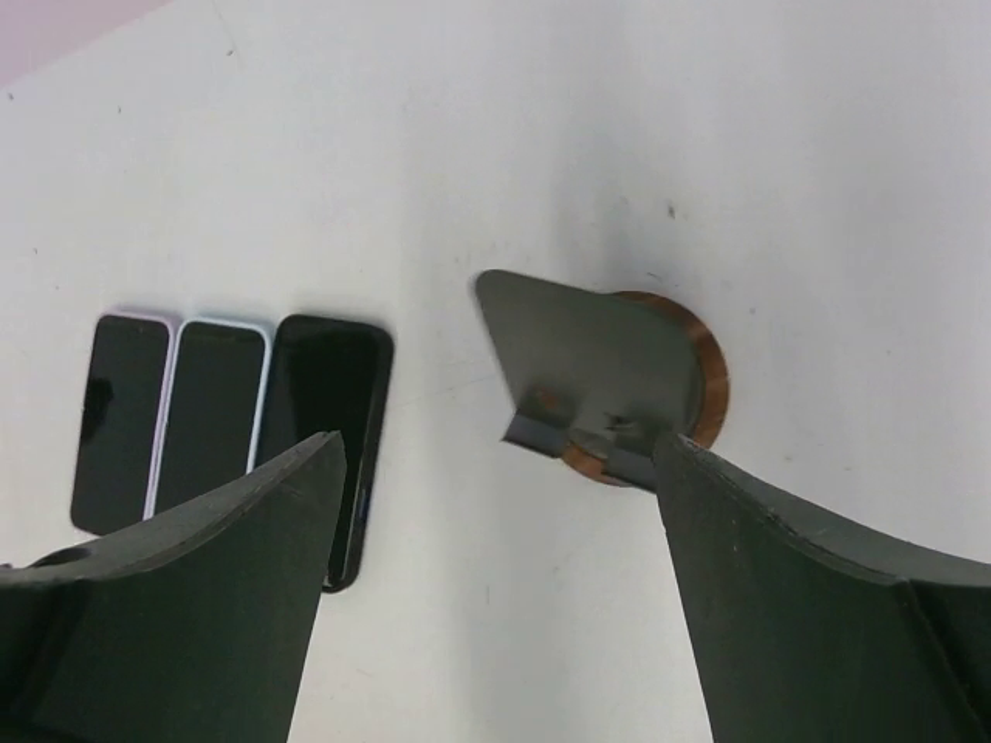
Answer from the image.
For alignment with the black phone at (332, 364), what lateral step should the arm take? Roughly is fine. Reply in plain English. The horizontal offset in the image from the tool tip to the black phone at (332, 364) is 10 centimetres to the left.
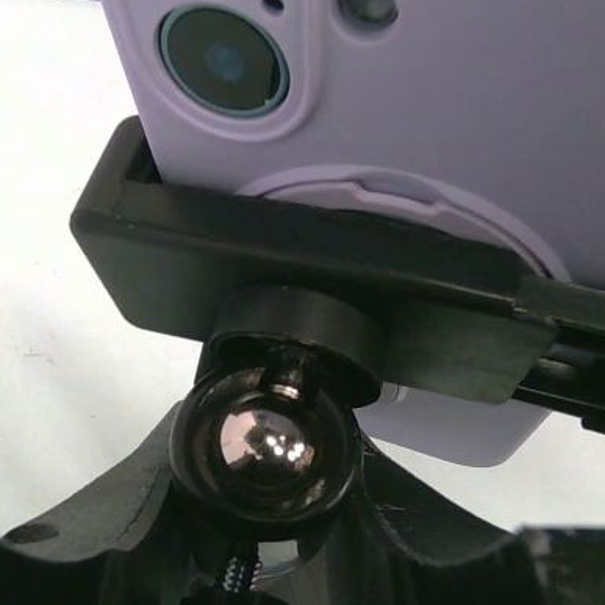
For alignment with the lavender case at (547, 99), what lateral step should the arm take? Roughly is fine. Reply in plain English. The horizontal offset in the image from the tool tip to the lavender case at (547, 99) is 3 centimetres to the right.
